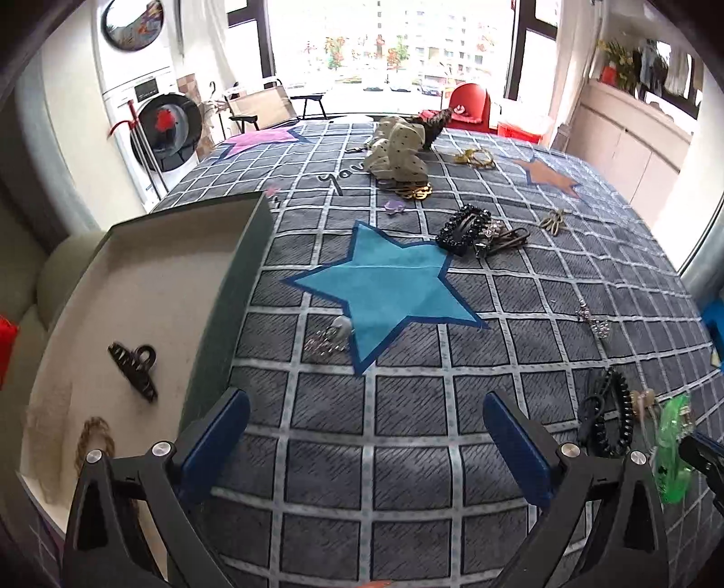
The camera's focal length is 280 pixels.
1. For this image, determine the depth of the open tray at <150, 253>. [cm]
21.7 cm
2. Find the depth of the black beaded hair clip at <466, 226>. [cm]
22.3 cm
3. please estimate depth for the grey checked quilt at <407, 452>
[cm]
12.4 cm
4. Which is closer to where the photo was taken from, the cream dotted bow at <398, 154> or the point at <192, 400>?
The point at <192, 400>
